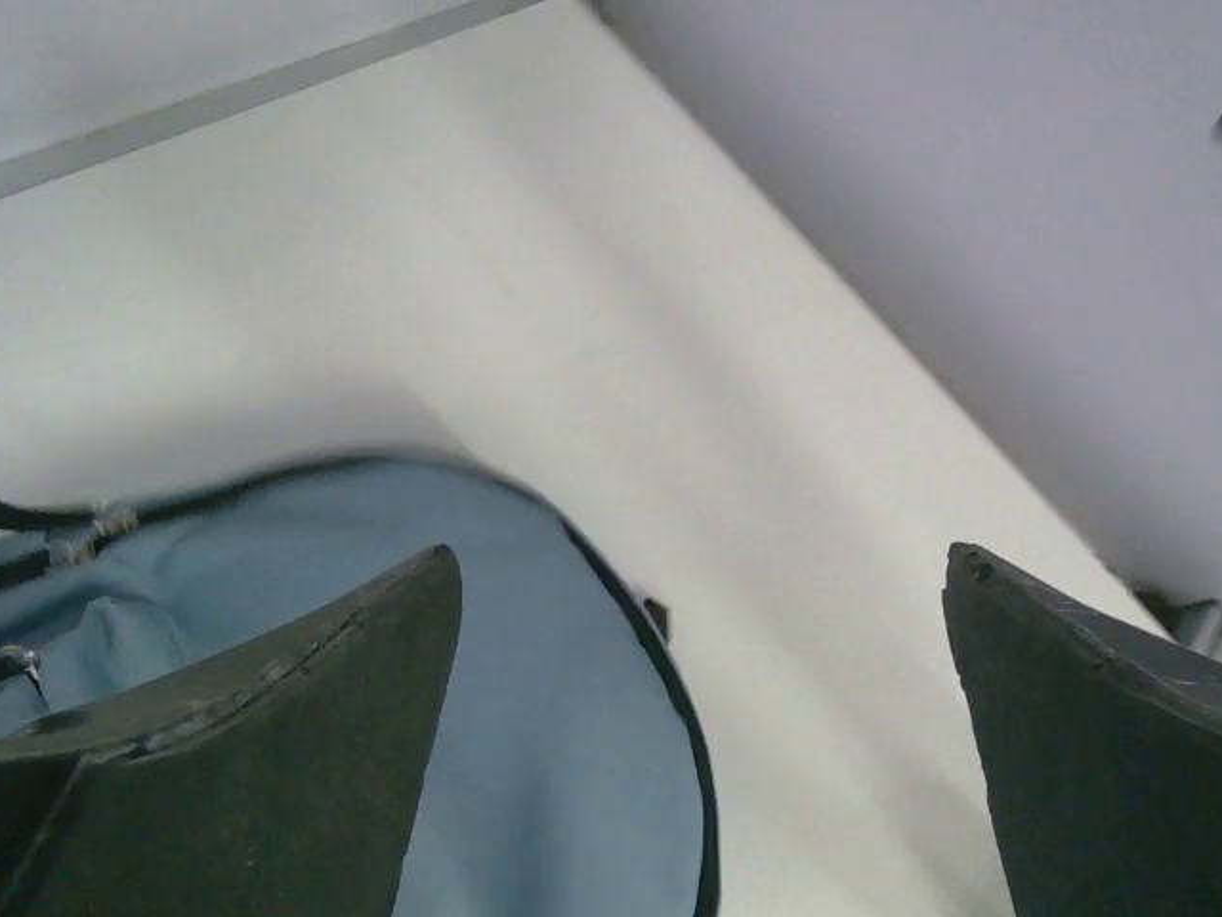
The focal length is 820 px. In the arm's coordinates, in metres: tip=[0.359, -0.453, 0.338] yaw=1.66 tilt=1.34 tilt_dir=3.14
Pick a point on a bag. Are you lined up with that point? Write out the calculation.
Bag: pixel (119, 644)
Spot straight below the gripper: (509, 725)
Offset right in the image ≈ -0.152 m
Offset up in the image ≈ 0.025 m
Image right, in the arm's axes = (cos(yaw), sin(yaw)) = (cos(1.66), sin(1.66)) = (-0.089, 0.996)
Image up, in the arm's axes = (-sin(yaw), cos(yaw)) = (-0.996, -0.089)
Move = offset right * image right + offset up * image up = -0.152 * (-0.089, 0.996) + 0.025 * (-0.996, -0.089) = (-0.011, -0.154) m
New position = tip + move = (0.359, -0.453) + (-0.011, -0.154) = (0.348, -0.607) m
Length of the move = sqrt((-0.011)^2 + (-0.154)^2) = 0.154 m
Lined up (within 0.02 m)? 0.154 >= 0.02, so no
